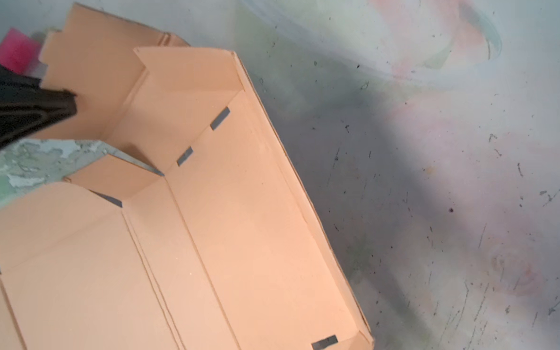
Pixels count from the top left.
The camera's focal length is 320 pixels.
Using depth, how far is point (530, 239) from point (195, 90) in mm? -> 246 mm
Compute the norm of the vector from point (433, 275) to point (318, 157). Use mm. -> 124 mm
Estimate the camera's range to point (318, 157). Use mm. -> 264 mm
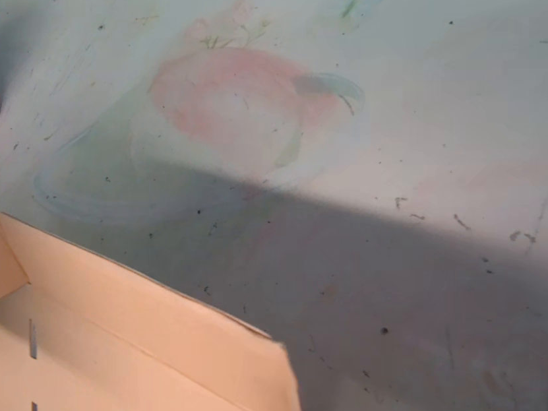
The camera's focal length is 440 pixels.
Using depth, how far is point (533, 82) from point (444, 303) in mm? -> 119 mm
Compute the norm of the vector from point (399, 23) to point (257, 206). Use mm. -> 140 mm
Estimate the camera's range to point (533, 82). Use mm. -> 245 mm
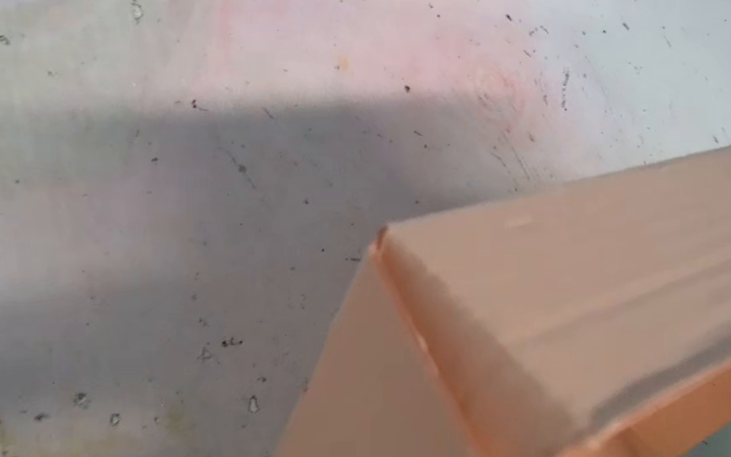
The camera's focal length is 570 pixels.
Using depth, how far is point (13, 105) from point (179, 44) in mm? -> 63 mm
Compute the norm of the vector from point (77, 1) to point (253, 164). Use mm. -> 75 mm
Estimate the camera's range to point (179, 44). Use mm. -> 206 mm
